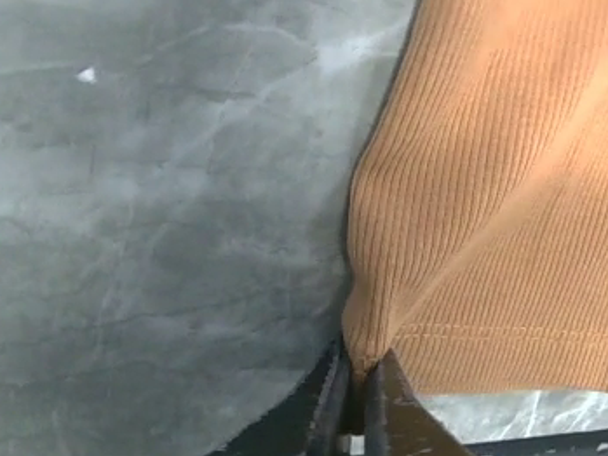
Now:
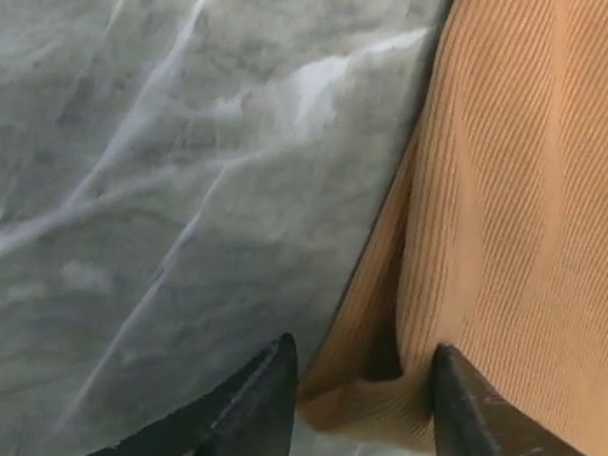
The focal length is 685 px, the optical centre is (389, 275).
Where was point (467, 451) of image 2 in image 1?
on the gripper
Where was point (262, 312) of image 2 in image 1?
moved
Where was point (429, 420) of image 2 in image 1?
moved
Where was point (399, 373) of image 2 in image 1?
moved
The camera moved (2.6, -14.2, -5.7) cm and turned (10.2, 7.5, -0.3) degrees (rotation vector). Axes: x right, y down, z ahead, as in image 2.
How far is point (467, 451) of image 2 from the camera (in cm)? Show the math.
In image 1: it moves with the camera, so can't triangulate
Depth ≈ 8.8 cm
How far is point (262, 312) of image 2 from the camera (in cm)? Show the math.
In image 1: it moved, so can't triangulate
Depth ≈ 14.6 cm
